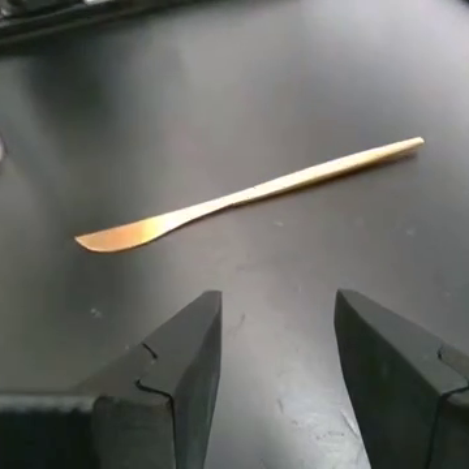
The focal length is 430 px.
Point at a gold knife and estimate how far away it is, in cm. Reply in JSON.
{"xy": [246, 196], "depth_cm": 26.0}
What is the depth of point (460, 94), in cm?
31.6
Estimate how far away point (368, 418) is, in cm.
8.5
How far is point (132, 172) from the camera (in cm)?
27.6
